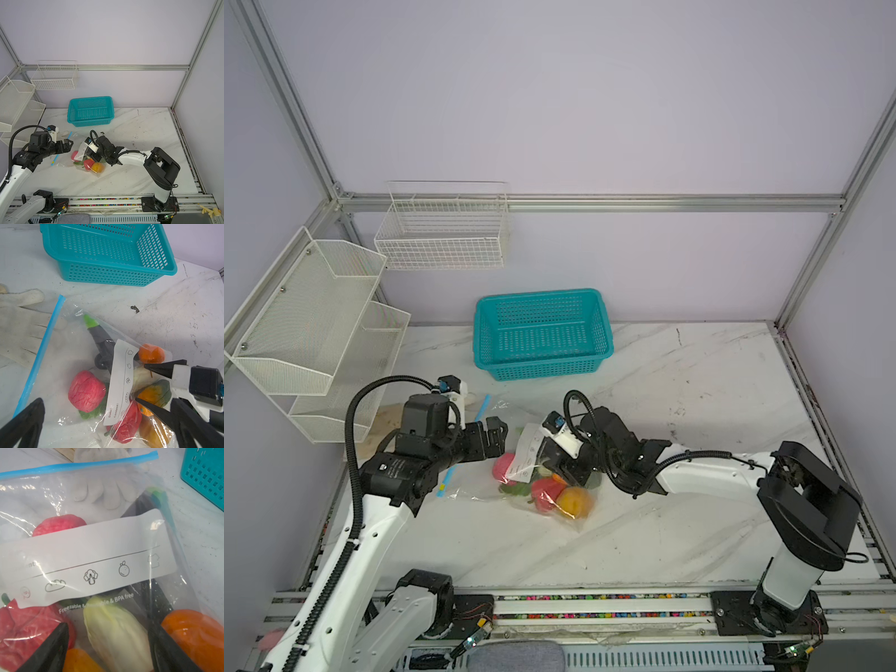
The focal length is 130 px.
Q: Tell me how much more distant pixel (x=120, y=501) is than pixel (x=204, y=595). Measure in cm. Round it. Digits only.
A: 5
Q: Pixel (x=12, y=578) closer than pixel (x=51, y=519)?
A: Yep.
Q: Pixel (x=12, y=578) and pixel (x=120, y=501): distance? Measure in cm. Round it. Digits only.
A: 20
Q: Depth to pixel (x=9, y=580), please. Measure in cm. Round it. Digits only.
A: 10
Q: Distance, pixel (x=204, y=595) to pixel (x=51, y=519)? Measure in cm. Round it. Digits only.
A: 22
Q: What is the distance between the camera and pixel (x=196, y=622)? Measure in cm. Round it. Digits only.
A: 9
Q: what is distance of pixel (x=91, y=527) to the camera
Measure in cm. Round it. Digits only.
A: 10
